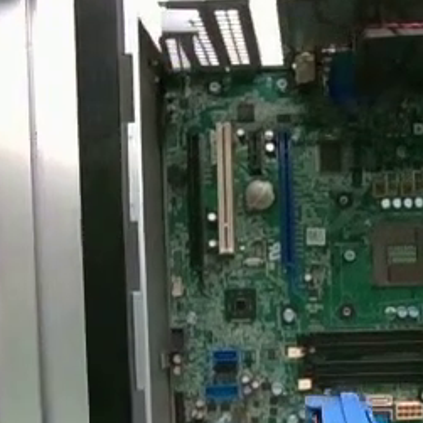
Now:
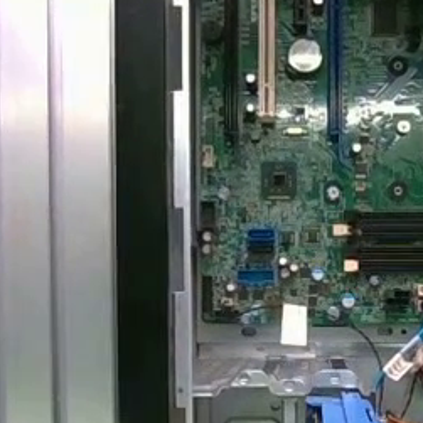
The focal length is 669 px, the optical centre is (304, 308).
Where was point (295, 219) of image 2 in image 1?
[256, 339]
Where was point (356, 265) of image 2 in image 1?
[309, 382]
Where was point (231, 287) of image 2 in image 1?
[201, 402]
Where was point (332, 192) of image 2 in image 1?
[288, 315]
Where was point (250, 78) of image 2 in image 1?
[211, 215]
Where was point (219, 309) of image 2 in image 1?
[191, 420]
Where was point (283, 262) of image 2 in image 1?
[246, 380]
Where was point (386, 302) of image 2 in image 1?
hidden
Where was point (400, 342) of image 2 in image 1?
out of view
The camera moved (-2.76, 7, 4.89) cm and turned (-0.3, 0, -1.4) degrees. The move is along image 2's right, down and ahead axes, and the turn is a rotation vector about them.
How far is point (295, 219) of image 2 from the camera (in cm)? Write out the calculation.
Same point in image 1: (256, 339)
Lens distortion: small
With the camera's turn undone = (256, 339) rotated by (0.3, 0, 1.4) degrees = (255, 334)
Shift in y = 334 - 219 = 115 px
Pixels from centre = 334 - 308 = 26 px
Depth = (focal length × move down - pixels from centre × move ahead) / shift = (669 × 7 - 26 × 4.89) / 115 = (4683 - 127.14) / 115 = 4555.86 / 115 = 39.6 cm
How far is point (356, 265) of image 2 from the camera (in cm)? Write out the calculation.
Same point in image 1: (309, 382)
Lens distortion: small
With the camera's turn undone = (309, 382) rotated by (0.3, 0, 1.4) degrees = (307, 379)
Shift in y = 379 - 265 = 114 px
Pixels from centre = 379 - 308 = 71 px
Depth = (focal length × move down - pixels from centre × move ahead) / shift = (669 × 7 - 71 × 4.89) / 114 = (4683 - 347.19) / 114 = 4335.81 / 114 = 38.0 cm
